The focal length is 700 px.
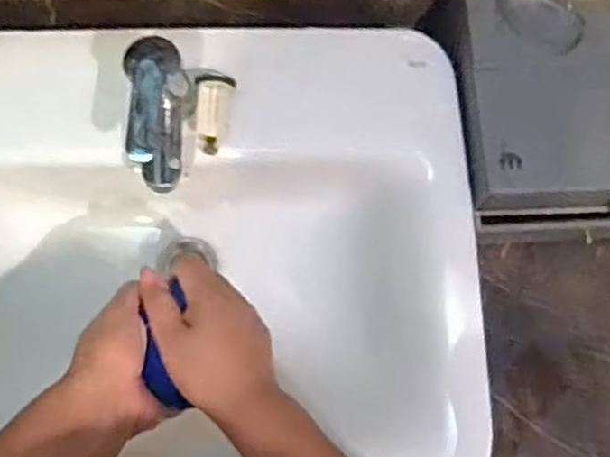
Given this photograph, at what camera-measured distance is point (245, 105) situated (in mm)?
671

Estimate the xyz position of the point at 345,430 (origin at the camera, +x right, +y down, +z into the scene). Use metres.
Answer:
(0.036, 0.180, 0.629)

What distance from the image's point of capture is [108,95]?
64.9 cm

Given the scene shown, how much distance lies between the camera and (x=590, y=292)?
0.713 metres

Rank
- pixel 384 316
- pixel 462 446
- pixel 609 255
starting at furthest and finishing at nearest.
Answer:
pixel 609 255
pixel 384 316
pixel 462 446

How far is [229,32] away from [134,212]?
0.211m

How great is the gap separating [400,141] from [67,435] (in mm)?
397

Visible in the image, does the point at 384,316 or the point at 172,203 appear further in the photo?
the point at 172,203

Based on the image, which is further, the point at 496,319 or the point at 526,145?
the point at 496,319

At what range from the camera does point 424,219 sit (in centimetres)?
64.7

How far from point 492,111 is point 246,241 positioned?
0.273 meters

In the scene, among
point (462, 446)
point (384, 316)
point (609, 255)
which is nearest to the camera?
point (462, 446)

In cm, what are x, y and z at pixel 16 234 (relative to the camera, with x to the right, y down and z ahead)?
(-27.7, 0.6, 67.0)

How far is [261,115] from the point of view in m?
0.675

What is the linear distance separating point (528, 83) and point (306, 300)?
11.36 inches

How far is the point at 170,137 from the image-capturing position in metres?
0.585

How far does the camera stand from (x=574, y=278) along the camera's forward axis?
71.2 cm

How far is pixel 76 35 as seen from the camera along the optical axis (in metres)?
0.661

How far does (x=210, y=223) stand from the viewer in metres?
0.736

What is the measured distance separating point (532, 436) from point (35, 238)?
0.516 meters

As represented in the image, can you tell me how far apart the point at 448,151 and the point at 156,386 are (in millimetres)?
338

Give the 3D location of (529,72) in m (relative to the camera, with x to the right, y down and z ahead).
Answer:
(0.203, -0.142, 0.635)
